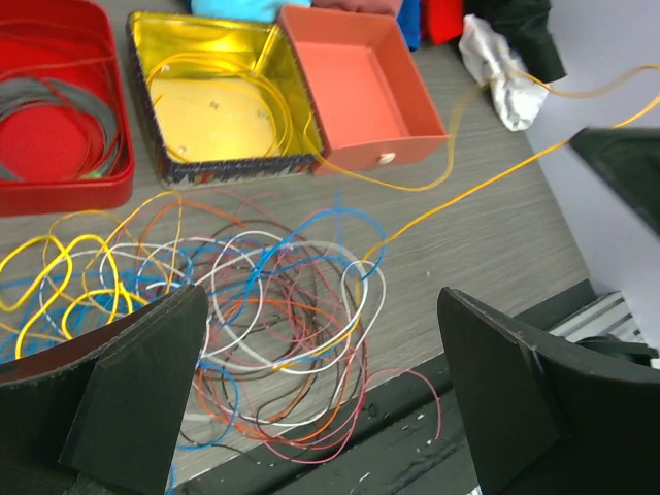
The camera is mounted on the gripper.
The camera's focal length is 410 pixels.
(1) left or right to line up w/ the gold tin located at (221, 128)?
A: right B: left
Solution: B
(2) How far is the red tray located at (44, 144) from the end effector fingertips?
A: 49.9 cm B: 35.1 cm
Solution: B
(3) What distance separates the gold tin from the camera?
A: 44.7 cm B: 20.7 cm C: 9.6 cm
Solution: A
